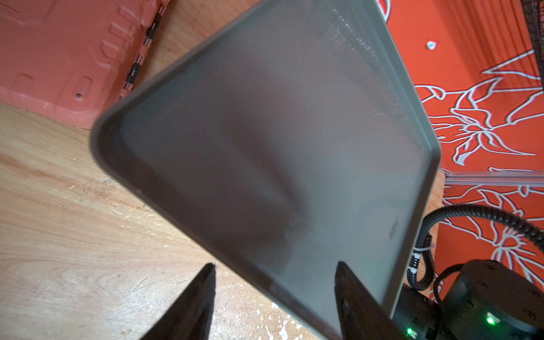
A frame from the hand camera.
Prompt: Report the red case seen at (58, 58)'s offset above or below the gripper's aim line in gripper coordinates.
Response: Up 9.1 cm

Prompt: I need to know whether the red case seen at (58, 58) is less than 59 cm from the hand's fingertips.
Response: Yes

